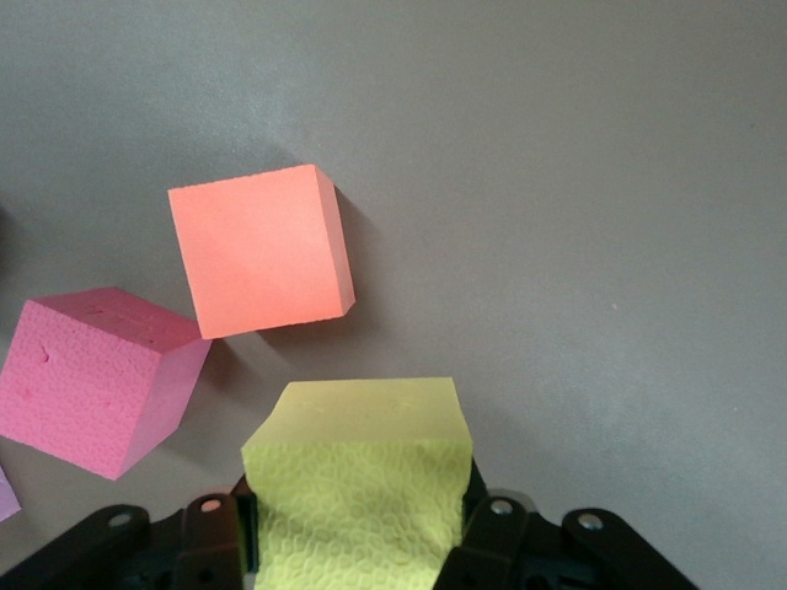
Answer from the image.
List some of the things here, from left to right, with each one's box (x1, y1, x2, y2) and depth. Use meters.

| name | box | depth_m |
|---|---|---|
| pink foam cube | [0, 288, 210, 479] | 0.195 |
| orange foam cube | [168, 165, 355, 339] | 0.191 |

